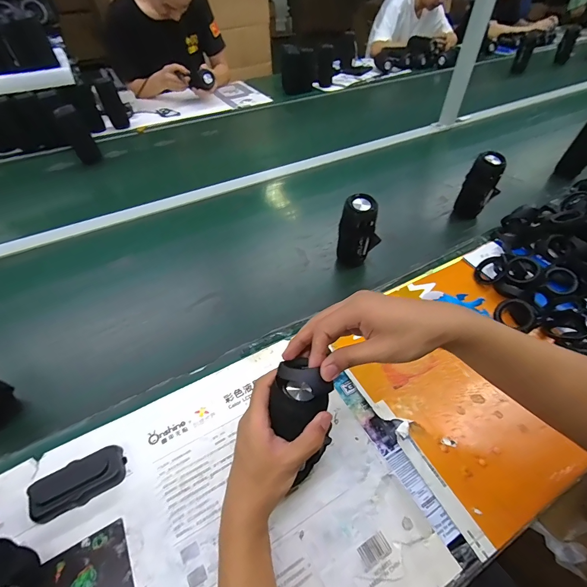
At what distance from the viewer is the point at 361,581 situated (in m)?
0.361

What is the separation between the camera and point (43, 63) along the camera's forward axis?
1.055 meters

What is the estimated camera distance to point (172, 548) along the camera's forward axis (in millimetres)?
382

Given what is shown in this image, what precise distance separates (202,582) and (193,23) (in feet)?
6.193

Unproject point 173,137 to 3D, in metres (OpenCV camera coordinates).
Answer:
(-0.480, -0.625, 1.310)

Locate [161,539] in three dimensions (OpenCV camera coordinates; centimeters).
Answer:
(-15.7, 29.2, 38.8)

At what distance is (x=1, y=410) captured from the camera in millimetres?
481

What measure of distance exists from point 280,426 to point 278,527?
146mm

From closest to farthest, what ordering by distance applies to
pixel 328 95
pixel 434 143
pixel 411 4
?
pixel 434 143
pixel 328 95
pixel 411 4

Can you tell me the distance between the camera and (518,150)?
1206 millimetres

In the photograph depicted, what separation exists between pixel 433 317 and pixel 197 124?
1.354 meters

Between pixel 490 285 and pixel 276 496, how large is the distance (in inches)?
21.67

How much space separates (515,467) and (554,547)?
1.549 feet

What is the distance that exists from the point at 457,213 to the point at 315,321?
0.661 m

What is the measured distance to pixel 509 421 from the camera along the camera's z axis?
47.5cm

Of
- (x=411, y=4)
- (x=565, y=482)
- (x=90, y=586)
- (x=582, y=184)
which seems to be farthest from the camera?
(x=411, y=4)

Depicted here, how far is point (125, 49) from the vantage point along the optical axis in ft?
4.560

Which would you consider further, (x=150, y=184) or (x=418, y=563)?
(x=150, y=184)

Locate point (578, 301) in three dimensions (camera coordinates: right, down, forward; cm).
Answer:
(51.0, 1.4, 58.5)

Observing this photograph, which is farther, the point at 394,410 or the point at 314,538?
the point at 394,410

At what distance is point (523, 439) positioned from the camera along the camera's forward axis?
18.15 inches

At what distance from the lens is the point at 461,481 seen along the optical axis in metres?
0.424

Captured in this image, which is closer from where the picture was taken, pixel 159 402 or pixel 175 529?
pixel 175 529
